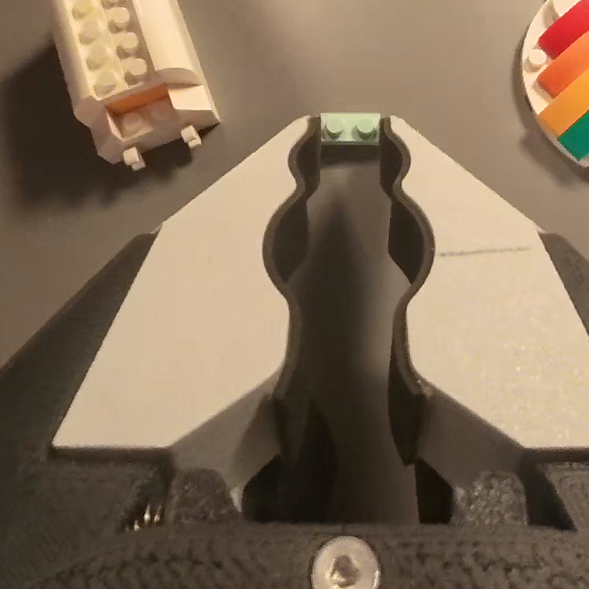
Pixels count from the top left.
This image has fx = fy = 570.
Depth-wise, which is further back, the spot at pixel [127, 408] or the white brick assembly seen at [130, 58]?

white brick assembly seen at [130, 58]

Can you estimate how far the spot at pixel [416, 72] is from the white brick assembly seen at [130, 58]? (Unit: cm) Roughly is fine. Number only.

8

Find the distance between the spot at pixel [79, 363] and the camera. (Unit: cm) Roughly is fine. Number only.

8

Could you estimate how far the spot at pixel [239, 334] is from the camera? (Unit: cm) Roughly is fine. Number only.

8

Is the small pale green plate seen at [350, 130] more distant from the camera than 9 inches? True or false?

False

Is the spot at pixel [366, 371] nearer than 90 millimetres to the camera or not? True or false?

False

